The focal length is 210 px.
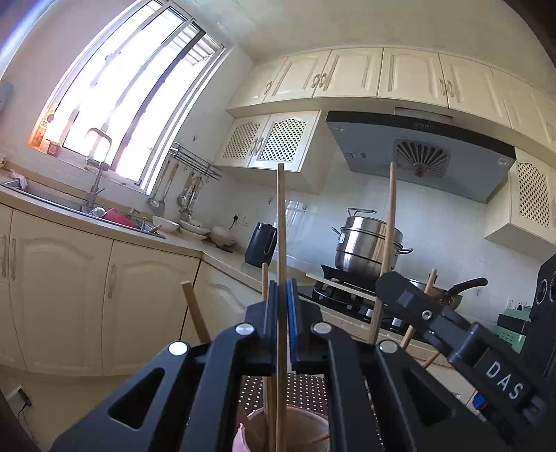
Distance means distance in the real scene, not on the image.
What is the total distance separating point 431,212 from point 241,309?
1084mm

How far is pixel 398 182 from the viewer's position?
43.47 inches

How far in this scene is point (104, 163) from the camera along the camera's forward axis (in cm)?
75.9

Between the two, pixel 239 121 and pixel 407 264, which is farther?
pixel 239 121

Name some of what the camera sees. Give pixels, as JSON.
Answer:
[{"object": "pink cup", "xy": [304, 427]}]

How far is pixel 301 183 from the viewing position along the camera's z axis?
1.260 meters

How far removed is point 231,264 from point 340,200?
2.540 feet

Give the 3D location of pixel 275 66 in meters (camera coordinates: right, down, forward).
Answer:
(-0.033, -1.288, 1.292)

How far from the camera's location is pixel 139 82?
2.937 ft

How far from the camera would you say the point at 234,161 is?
1388 millimetres

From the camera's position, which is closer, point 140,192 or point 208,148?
point 140,192

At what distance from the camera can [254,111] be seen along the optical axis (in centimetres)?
136.3

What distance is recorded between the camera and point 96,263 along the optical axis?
52.9 centimetres

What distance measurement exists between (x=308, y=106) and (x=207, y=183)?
0.893 m

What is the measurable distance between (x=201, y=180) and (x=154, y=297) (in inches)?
37.18

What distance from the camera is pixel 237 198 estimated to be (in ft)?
5.607

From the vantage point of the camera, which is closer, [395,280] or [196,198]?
[395,280]

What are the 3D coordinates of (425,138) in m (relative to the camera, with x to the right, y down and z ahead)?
(0.595, -0.381, 0.658)
